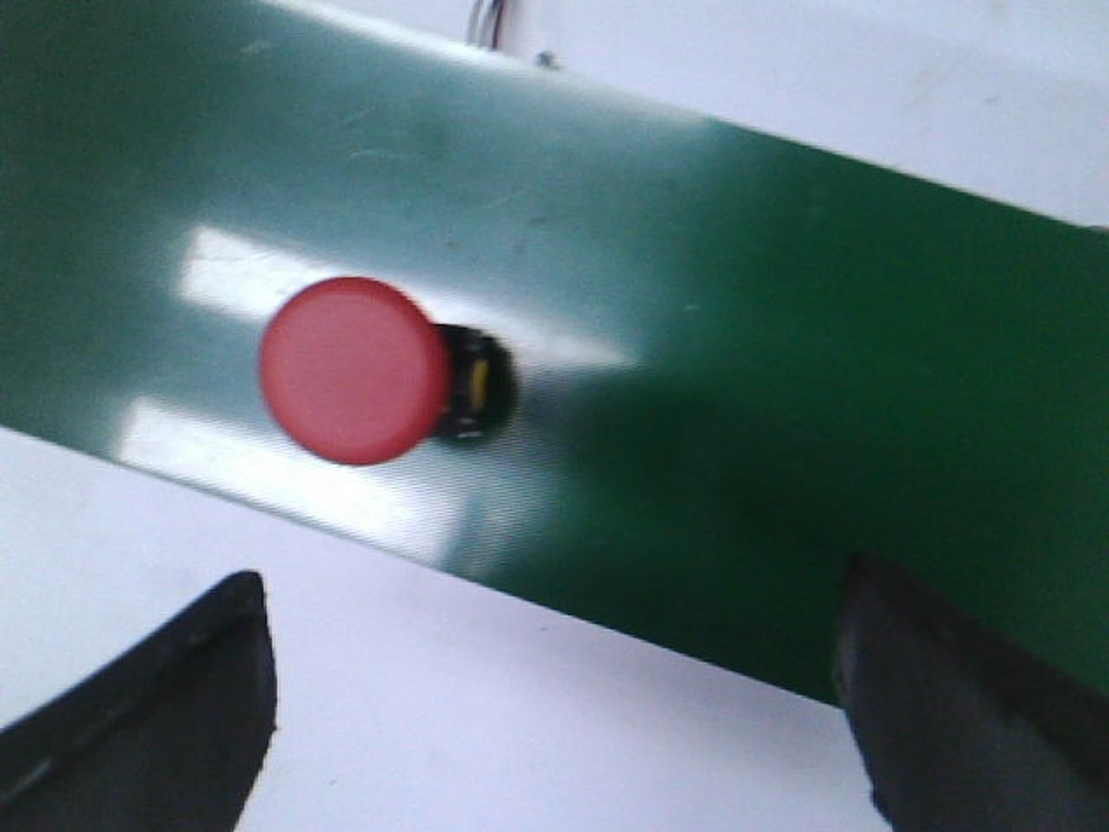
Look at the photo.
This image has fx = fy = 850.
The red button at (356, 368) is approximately 1.3 in in width.
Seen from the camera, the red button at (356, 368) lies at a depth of 5.9 in.
